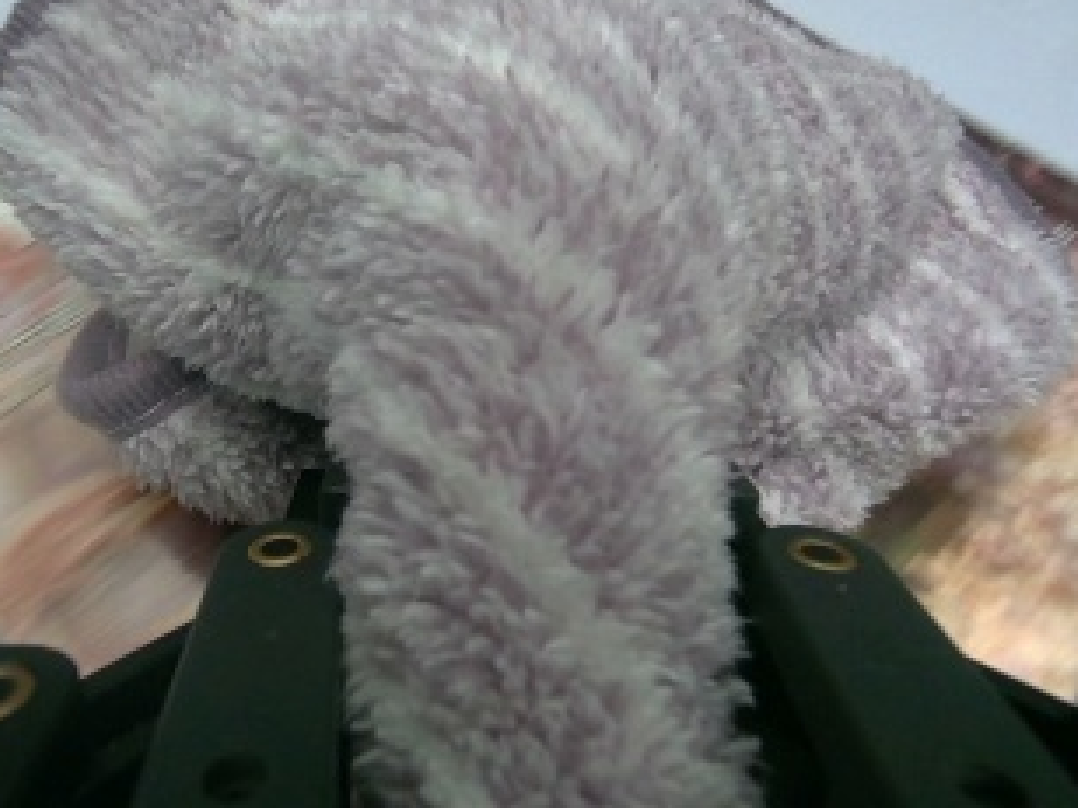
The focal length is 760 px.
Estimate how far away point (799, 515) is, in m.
0.10
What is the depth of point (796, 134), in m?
0.09
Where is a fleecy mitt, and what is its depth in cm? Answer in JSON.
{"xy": [516, 218], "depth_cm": 7.2}
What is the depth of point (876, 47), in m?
0.18
